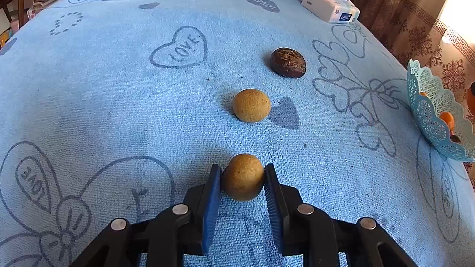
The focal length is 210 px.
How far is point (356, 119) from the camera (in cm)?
20.3
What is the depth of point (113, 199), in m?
0.100
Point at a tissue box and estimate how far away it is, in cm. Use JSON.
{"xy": [329, 9], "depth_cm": 37.4}
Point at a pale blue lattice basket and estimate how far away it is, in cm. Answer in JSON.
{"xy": [416, 85], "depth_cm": 21.3}
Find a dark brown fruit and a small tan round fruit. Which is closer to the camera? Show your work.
Dark brown fruit: pixel (288, 62), depth ≈ 20.7 cm
Small tan round fruit: pixel (243, 173), depth ≈ 11.1 cm
Comparison: 11.1 < 20.7
Answer: small tan round fruit
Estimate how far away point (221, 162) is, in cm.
13.7
